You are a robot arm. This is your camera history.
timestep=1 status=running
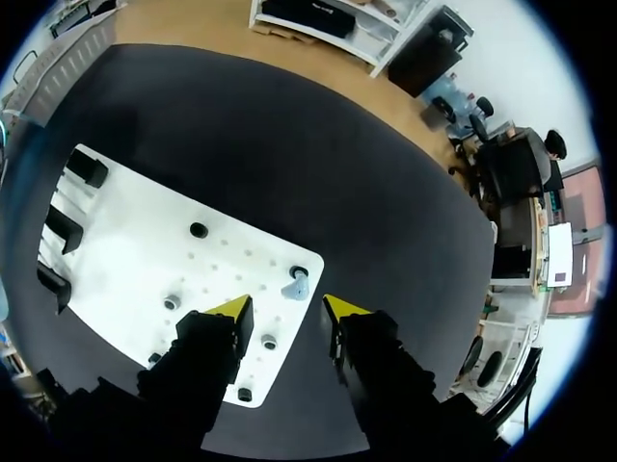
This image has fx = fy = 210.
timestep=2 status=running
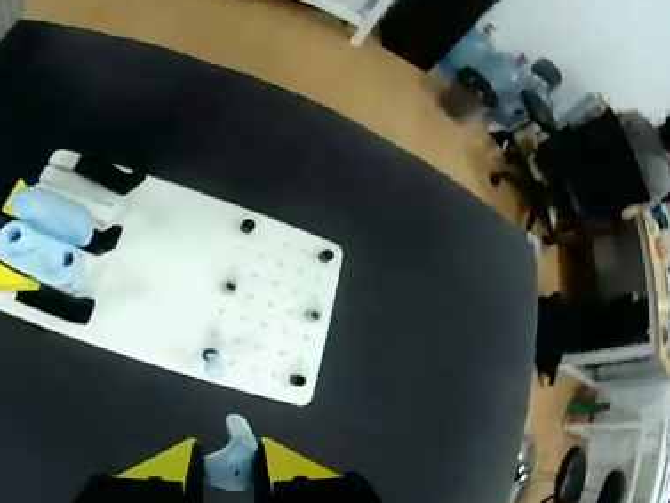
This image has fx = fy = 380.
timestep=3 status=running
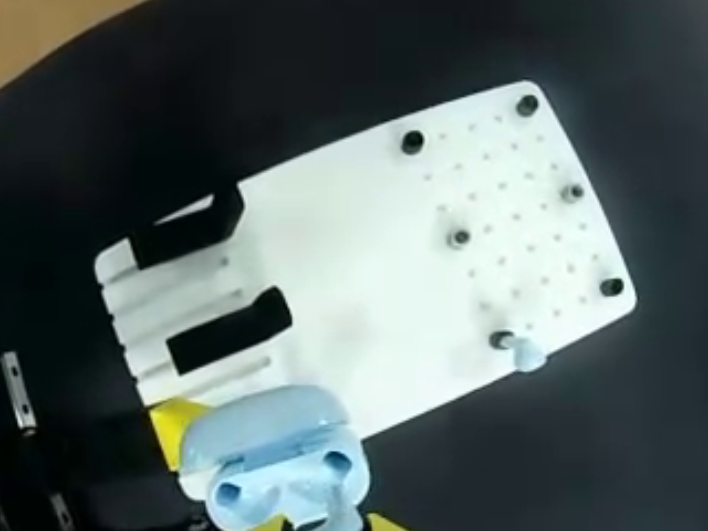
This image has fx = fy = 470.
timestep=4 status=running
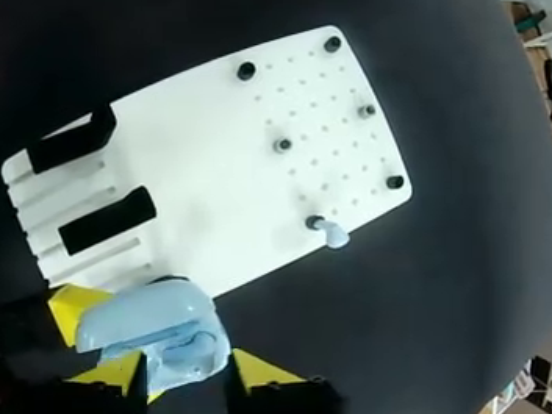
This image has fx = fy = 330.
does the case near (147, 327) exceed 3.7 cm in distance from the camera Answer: Yes
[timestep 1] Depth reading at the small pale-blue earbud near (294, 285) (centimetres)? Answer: 12.6 cm
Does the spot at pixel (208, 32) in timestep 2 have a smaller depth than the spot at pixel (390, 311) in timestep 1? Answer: No
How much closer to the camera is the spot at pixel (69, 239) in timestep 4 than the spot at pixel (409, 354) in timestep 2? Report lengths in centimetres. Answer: 20.9 cm
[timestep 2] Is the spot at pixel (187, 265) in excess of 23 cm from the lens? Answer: Yes
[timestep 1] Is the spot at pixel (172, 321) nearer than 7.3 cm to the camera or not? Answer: No
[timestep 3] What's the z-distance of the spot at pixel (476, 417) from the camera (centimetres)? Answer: 24.8 cm
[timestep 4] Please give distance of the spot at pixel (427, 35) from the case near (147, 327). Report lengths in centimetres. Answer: 36.2 cm
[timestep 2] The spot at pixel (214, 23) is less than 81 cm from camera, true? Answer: No
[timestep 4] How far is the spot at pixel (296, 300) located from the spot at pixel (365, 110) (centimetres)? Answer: 15.8 cm
